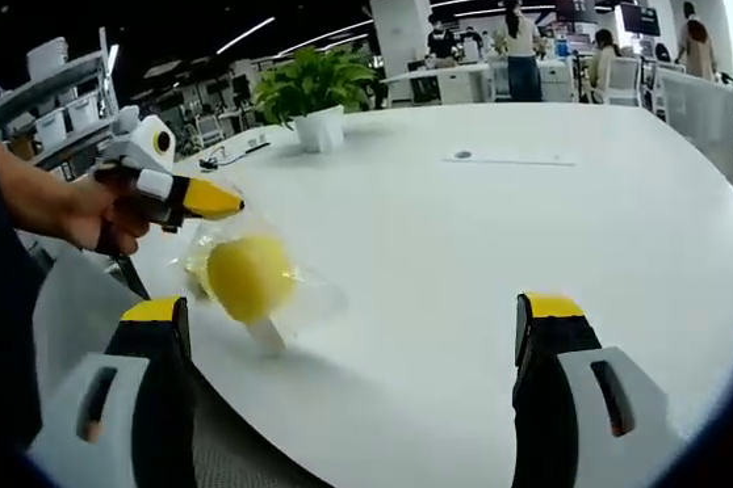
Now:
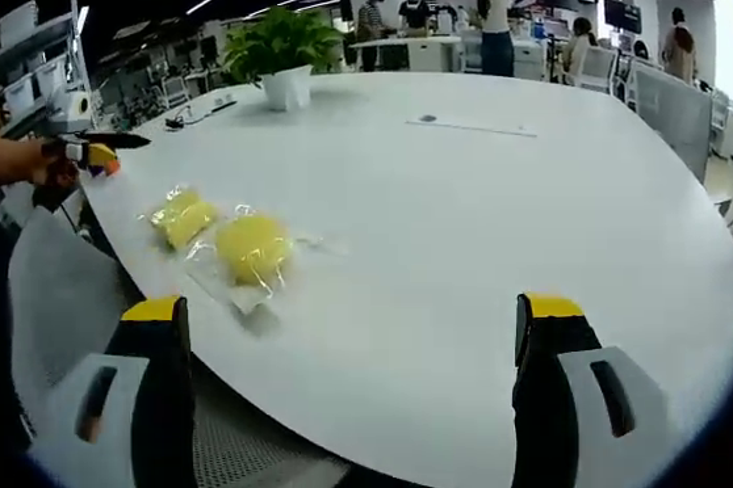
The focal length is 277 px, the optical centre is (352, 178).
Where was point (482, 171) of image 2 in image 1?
[520, 207]
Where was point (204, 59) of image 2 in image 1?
[237, 98]
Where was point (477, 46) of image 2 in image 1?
[503, 70]
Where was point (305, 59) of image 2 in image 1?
[336, 99]
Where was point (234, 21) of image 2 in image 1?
[264, 60]
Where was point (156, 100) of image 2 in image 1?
[191, 138]
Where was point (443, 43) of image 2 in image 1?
[471, 72]
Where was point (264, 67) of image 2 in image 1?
[296, 108]
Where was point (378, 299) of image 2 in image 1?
[415, 350]
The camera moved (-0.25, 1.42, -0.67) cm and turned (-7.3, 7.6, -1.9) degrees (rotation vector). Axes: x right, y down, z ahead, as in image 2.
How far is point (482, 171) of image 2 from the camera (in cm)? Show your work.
In image 1: (520, 207)
Lens distortion: too large to triangulate
Depth ≈ 38.5 cm
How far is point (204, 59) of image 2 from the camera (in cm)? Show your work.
In image 1: (237, 98)
Lens distortion: too large to triangulate
Depth ≈ 475.4 cm
